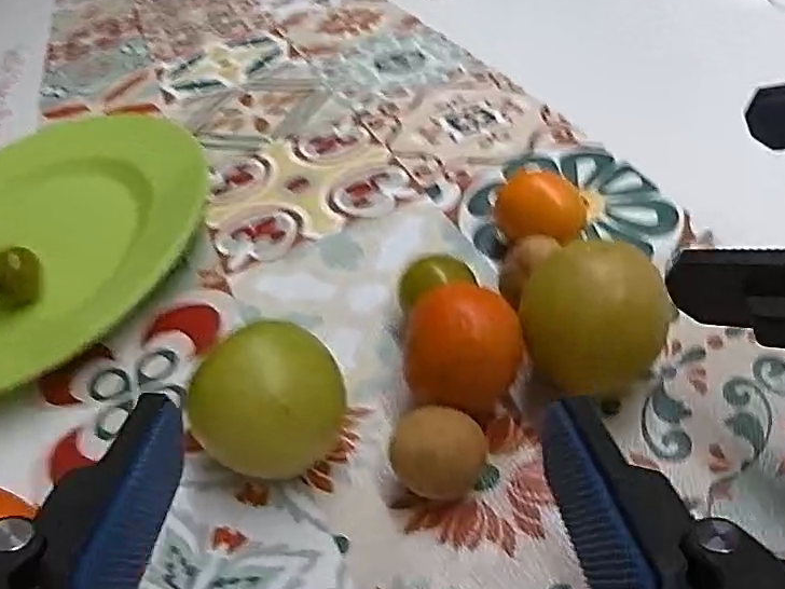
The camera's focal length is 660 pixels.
Prompt: which one is shorter in length in real life, the small brown fruit at (438, 452) or the large green fruit at (265, 400)?
Response: small brown fruit

Prompt: The large green fruit at (265, 400) is the target. Which way does the small brown fruit at (438, 452) have to move in the image to reach it, right or left?
Response: left

